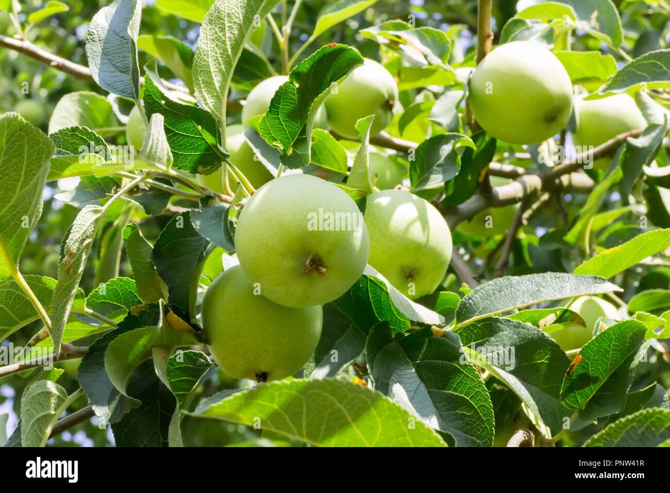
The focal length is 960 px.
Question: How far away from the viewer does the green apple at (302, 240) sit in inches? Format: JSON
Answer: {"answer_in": 17.5}

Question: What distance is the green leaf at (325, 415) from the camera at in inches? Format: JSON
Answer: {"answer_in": 15.8}

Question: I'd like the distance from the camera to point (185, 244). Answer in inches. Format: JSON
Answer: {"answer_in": 20.3}

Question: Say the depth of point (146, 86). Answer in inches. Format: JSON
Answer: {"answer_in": 19.9}

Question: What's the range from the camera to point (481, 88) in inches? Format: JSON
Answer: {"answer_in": 26.1}

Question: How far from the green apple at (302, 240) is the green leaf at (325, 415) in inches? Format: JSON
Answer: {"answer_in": 3.4}

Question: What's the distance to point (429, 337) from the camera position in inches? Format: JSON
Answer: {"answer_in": 20.3}

